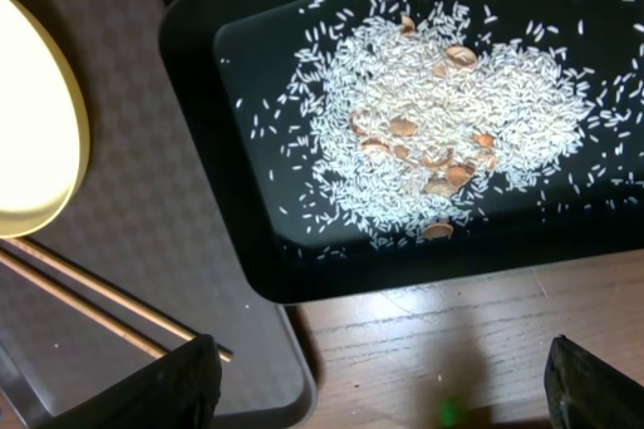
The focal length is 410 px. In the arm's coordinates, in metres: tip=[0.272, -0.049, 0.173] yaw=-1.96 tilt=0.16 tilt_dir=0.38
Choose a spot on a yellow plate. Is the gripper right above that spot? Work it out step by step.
Yellow plate: at (34, 119)
Where the gripper would land: (409, 191)
Error right in the picture: about -0.269 m
Error up in the picture: about 0.042 m
Picture right, in the arm's axes = (cos(yaw), sin(yaw)) = (cos(-1.96), sin(-1.96)) = (-0.379, -0.925)
Picture up, in the arm's axes = (-sin(yaw), cos(yaw)) = (0.925, -0.379)
Move = error right * picture right + error up * picture up = -0.269 * (-0.379, -0.925) + 0.042 * (0.925, -0.379) = (0.141, 0.233) m
Goal = tip + move = (0.272, -0.049) + (0.141, 0.233) = (0.413, 0.184) m
Distance to move = sqrt(0.141^2 + 0.233^2) = 0.272 m
Lined up (within 0.02 m)? 0.272 >= 0.02, so no
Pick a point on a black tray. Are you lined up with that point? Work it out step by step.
Black tray: at (215, 29)
Where the gripper would land: (409, 191)
Error right in the picture: about -0.122 m
Error up in the picture: about 0.098 m
Picture right, in the arm's axes = (cos(yaw), sin(yaw)) = (cos(-1.96), sin(-1.96)) = (-0.379, -0.925)
Picture up, in the arm's axes = (-sin(yaw), cos(yaw)) = (0.925, -0.379)
Move = error right * picture right + error up * picture up = -0.122 * (-0.379, -0.925) + 0.098 * (0.925, -0.379) = (0.137, 0.076) m
Goal = tip + move = (0.272, -0.049) + (0.137, 0.076) = (0.409, 0.027) m
Distance to move = sqrt(0.137^2 + 0.076^2) = 0.157 m
Lined up (within 0.02 m)? 0.157 >= 0.02, so no
